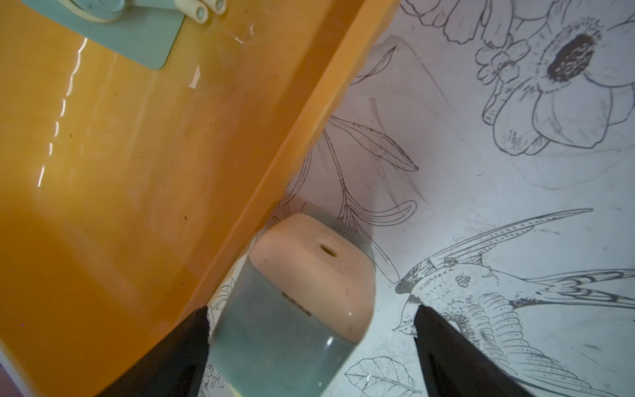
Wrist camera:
Is the target, the yellow tray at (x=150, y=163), left or right of where the fingers are?
A: left B: right
Answer: A
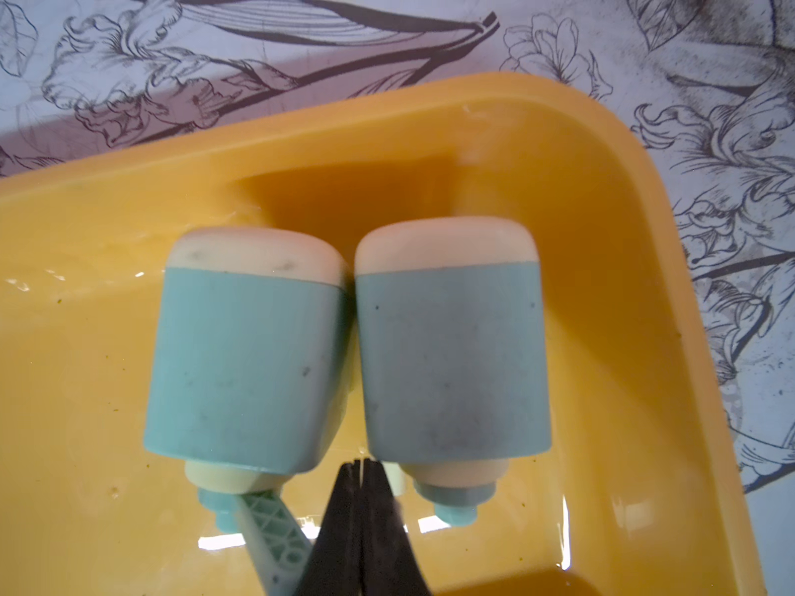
Is the target, the yellow tray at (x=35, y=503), left or right of where the fingers are?
A: left B: right
Answer: A
